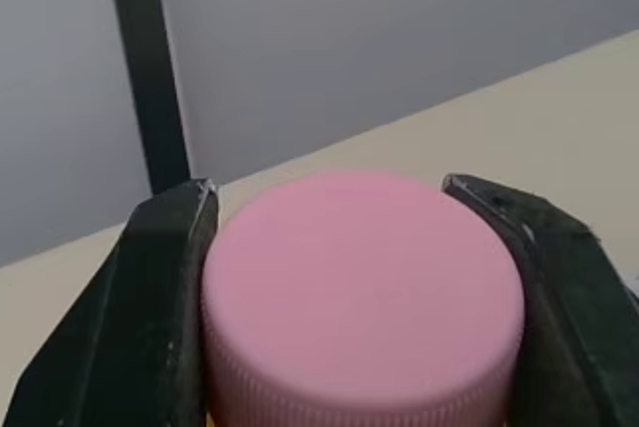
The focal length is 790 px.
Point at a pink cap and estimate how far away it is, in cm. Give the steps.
Pixel: (362, 298)
Edge pixels: (207, 348), (516, 348)
Apparent span = 516 - 207 = 309 px
Real span: about 2.8 cm
Depth = focal length * real span / apparent span = 790 * 2.8 / 309 = 7.2 cm
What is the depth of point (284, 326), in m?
0.071
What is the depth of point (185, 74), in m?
0.735
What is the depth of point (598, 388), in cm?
6.0
